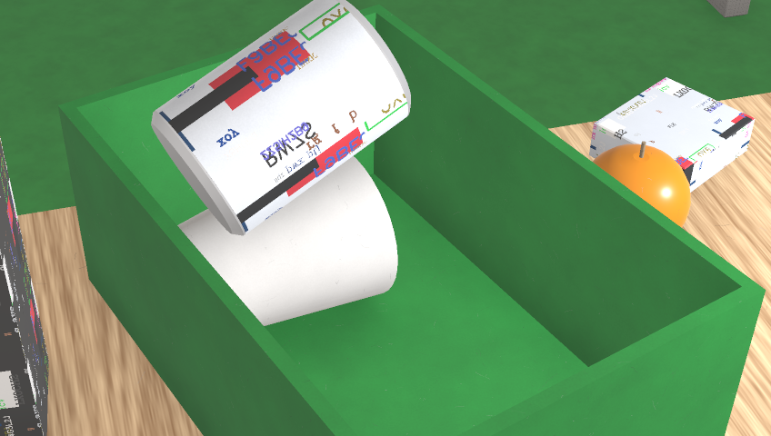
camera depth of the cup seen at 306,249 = 626 millimeters.
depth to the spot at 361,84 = 579 millimeters.
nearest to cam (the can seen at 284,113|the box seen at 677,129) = The can.
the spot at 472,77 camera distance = 662 millimeters.
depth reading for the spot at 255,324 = 509 millimeters.
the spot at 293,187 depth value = 587 millimeters.
